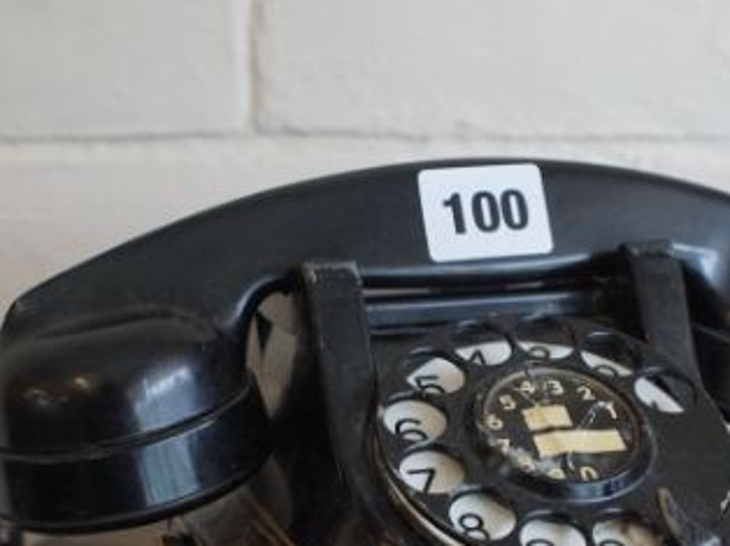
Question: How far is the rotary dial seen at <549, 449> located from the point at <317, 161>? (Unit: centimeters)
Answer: 23.0

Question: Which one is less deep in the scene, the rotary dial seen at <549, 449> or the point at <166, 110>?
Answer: rotary dial seen at <549, 449>

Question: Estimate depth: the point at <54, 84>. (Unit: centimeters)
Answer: 78.3

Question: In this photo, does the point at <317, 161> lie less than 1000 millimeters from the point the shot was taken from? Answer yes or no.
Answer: Yes

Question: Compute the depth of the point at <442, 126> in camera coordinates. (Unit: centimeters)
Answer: 79.4

